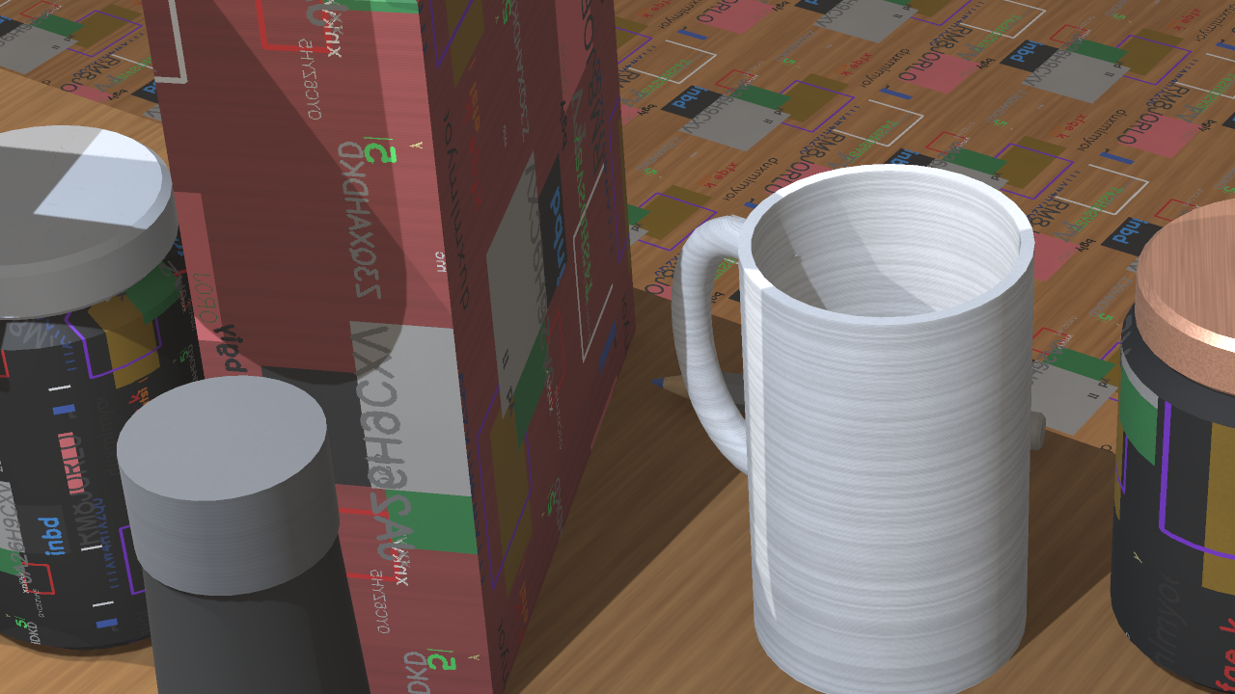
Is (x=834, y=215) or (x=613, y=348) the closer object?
(x=834, y=215)

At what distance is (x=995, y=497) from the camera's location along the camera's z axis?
702 mm

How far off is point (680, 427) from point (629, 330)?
0.137 ft

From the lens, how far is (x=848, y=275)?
0.73 meters

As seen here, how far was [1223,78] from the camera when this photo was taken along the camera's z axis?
2.20m

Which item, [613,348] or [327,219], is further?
[613,348]

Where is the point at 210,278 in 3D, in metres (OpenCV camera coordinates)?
(-0.089, -0.015, 0.672)

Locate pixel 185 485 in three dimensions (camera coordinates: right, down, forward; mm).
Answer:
(-60, 19, 427)

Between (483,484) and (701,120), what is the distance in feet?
4.96

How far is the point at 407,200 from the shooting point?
2.128ft

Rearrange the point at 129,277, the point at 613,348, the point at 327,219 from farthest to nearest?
the point at 613,348 > the point at 129,277 > the point at 327,219

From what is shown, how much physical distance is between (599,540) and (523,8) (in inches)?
5.92

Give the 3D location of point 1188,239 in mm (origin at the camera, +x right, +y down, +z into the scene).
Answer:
(130, -24, 698)

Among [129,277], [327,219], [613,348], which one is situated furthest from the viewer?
[613,348]

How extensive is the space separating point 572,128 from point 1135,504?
0.555 ft

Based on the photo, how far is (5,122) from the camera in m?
0.98

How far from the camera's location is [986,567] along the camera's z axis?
711 millimetres

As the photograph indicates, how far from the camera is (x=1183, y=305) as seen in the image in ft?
2.22

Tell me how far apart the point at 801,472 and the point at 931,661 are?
60mm

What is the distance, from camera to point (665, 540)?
782 millimetres

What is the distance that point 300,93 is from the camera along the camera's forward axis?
2.096 feet

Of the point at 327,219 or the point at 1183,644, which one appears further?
the point at 1183,644

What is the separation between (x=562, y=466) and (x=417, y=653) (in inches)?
3.11
